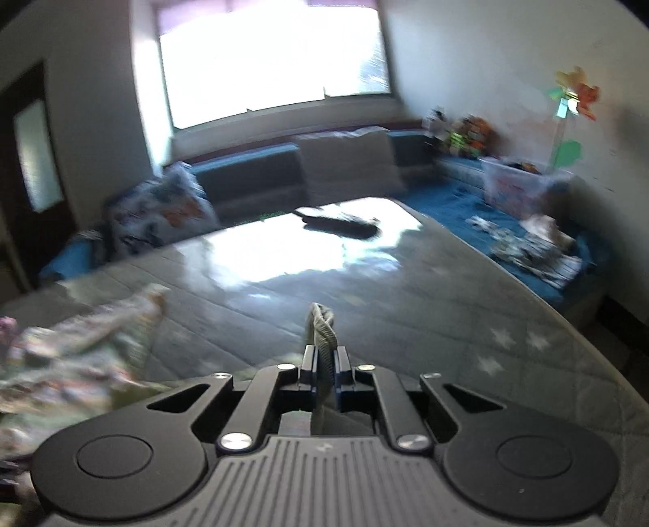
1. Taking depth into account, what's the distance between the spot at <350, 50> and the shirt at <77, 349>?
Approximately 296.8 centimetres.
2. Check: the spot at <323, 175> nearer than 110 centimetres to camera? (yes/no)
No
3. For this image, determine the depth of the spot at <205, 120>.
Maybe 223.2 centimetres.
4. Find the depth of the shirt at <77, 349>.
Approximately 29.3 centimetres.
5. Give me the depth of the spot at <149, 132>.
Somewhere near 163.7 centimetres.
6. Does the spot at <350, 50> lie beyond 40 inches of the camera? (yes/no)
Yes
